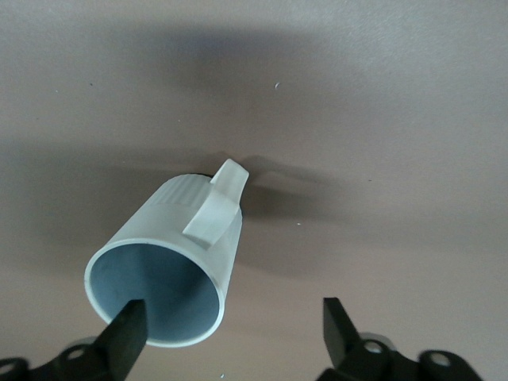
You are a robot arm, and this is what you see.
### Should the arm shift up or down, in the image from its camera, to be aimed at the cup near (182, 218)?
up

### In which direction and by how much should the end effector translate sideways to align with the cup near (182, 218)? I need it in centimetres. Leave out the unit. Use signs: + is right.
-3.3

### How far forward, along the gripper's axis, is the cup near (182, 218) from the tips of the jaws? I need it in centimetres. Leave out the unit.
2.7

